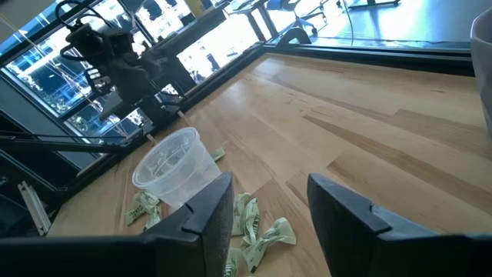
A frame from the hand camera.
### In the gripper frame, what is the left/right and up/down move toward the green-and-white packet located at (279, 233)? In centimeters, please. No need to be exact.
The gripper should go 2 cm right and 11 cm down.

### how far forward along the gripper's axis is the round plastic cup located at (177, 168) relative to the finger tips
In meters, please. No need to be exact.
About 0.16 m.

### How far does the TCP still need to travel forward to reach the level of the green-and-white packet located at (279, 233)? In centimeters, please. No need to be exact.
Roughly 10 cm ahead of the tips.

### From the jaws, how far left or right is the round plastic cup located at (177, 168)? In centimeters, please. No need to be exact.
I'd say 9 cm left.

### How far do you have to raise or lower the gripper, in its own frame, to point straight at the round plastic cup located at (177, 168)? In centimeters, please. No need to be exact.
The up/down move of the end effector in its own frame that lines it up with the round plastic cup located at (177, 168) is 8 cm down.

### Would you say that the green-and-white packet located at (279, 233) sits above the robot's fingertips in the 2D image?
No.

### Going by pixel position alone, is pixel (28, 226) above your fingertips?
No.

